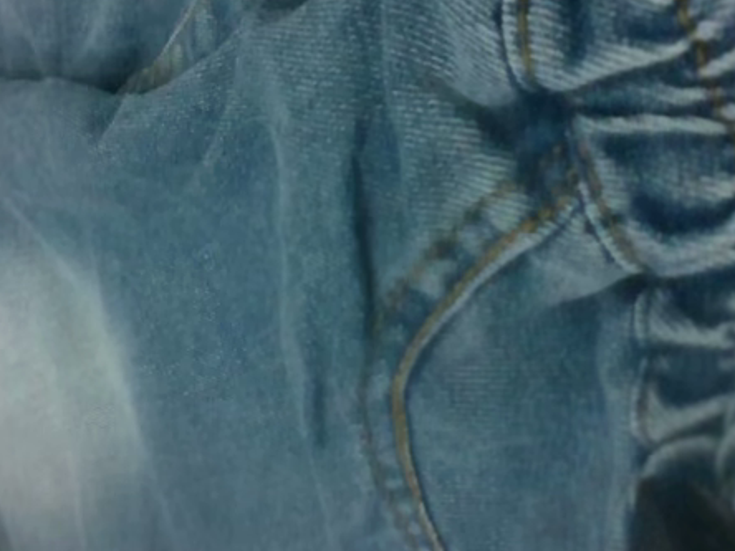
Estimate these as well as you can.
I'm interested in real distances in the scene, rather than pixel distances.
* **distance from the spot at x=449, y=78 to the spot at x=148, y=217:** 13.4 cm
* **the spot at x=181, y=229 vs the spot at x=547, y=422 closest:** the spot at x=547, y=422
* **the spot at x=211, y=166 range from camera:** 22.7 cm
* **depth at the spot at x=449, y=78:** 14.6 cm
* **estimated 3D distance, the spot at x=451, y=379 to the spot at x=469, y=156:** 3.9 cm
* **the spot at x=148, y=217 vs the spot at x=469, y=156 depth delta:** 11.3 cm
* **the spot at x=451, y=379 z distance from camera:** 16.5 cm
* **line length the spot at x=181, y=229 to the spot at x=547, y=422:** 12.3 cm
